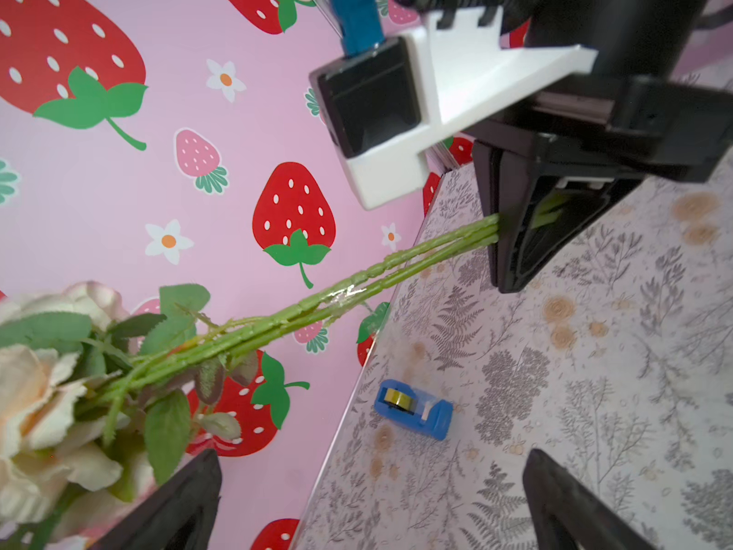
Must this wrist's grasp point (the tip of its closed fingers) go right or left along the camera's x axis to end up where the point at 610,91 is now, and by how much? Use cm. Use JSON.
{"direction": "right", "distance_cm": 7.1}

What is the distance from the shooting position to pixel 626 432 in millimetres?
289

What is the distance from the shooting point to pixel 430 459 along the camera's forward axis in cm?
42.4

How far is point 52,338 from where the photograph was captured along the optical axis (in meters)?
0.15

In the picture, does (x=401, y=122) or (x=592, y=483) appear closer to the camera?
(x=401, y=122)

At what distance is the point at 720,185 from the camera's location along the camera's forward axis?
0.34m

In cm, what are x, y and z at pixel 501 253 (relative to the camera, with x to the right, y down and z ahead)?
(7.2, -1.0, 16.1)

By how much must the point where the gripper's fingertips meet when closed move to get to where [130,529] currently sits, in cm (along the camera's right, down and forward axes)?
(-5.0, -0.7, -3.3)

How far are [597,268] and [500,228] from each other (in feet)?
1.09

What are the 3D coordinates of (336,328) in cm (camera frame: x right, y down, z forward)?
(-5.7, 10.0, 60.8)

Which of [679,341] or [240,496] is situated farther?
[240,496]

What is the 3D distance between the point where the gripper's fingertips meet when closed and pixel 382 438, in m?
0.46

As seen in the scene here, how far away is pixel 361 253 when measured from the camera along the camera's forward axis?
0.67 meters

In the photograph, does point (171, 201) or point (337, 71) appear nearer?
point (337, 71)

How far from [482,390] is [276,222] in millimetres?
428

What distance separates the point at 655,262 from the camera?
1.140ft

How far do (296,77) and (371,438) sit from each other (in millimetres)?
638

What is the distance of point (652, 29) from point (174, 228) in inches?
20.75

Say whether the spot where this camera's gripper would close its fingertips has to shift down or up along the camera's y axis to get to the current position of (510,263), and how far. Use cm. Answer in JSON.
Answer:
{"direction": "up", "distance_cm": 5.9}

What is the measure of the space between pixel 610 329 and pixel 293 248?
0.49 m

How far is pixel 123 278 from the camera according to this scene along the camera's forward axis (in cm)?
42.0

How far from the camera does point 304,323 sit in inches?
6.00

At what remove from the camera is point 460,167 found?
760mm

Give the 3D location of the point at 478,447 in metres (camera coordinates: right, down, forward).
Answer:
(0.145, 0.208, 0.385)

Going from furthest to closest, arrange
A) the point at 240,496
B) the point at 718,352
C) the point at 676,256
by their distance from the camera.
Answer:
the point at 240,496 → the point at 676,256 → the point at 718,352

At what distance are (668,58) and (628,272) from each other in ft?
1.17

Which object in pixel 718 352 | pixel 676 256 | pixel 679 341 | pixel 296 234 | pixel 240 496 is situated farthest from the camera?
pixel 296 234
